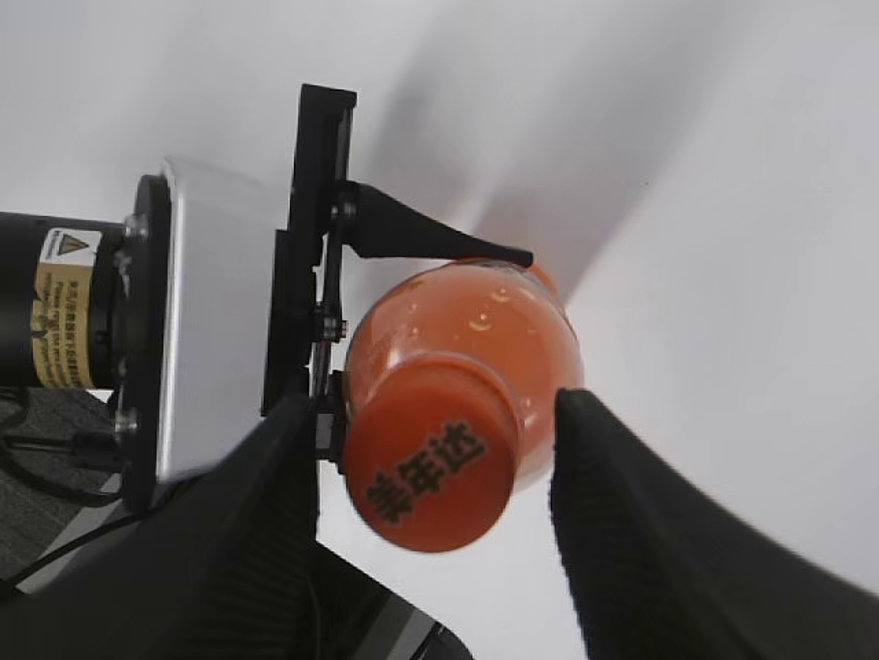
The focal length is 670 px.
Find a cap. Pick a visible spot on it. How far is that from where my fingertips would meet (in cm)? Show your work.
Where the fingertips would meet: at (436, 446), depth ≈ 12.1 cm
Cap: at (431, 450), depth ≈ 11.0 cm
Forward = object depth - fingertip depth = 11.0 - 12.1 = -1.1 cm
Right of the fingertips ≈ -0.1 cm
Down from the fingertips ≈ -0.2 cm
Total distance = √(forward² + right² + down²) = √((-1.1)² + (-0.1)² + (-0.2)²) = 1.1 cm
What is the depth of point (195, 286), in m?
0.149
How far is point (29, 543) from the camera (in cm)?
140.1
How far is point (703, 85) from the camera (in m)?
0.317
